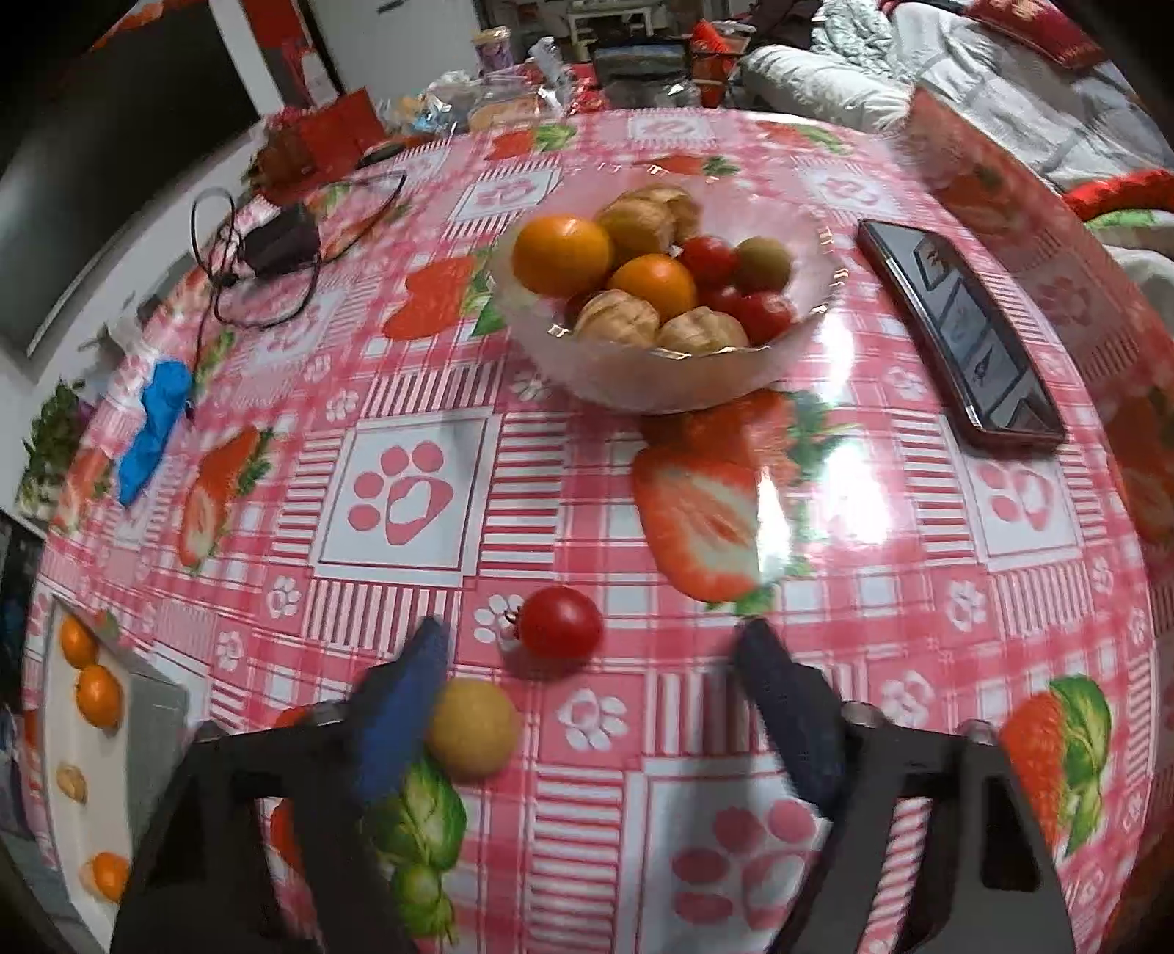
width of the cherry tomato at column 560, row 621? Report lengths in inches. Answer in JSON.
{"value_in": 0.9}

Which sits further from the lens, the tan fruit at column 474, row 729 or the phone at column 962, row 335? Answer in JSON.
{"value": "phone"}

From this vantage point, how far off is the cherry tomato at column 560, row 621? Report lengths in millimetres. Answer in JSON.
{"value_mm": 112}

